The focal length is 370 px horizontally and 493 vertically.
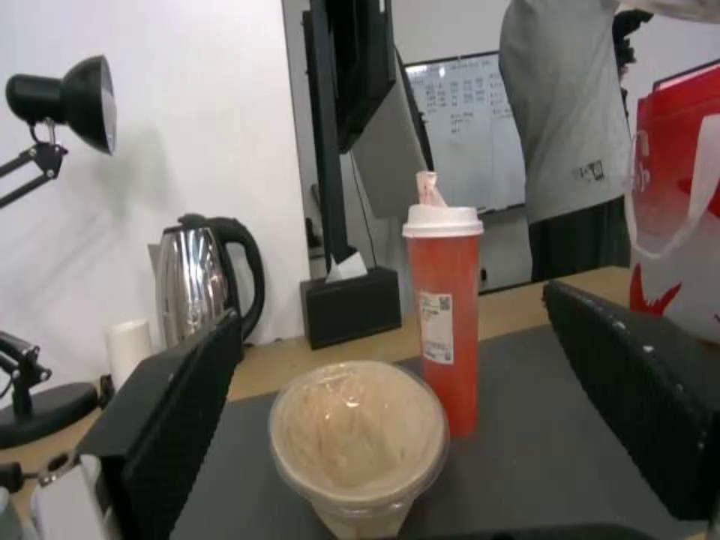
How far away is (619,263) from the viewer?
118.8cm

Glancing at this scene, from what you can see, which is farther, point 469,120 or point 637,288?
point 469,120

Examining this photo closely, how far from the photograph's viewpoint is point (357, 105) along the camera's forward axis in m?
0.899

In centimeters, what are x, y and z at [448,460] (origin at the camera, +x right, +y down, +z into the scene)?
(9.2, 14.3, 37.4)

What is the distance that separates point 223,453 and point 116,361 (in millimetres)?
313

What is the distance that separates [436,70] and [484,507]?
271.9cm

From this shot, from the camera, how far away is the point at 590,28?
3.619 ft

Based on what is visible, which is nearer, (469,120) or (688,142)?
(688,142)

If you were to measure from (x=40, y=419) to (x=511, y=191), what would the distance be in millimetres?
2964

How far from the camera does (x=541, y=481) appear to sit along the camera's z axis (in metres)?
0.332

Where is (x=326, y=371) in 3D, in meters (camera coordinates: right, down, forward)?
(-0.037, 0.083, 0.422)

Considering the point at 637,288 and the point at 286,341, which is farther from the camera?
the point at 286,341

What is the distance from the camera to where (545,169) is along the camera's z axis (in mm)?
1250

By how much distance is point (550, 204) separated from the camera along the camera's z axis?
124.8 cm

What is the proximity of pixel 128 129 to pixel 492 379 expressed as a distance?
794 millimetres

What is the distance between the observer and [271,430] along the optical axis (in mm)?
322

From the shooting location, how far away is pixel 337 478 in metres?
0.308

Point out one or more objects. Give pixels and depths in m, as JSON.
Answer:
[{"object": "tan bowl", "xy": [359, 435], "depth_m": 0.378}, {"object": "cup", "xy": [445, 315], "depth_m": 0.380}]
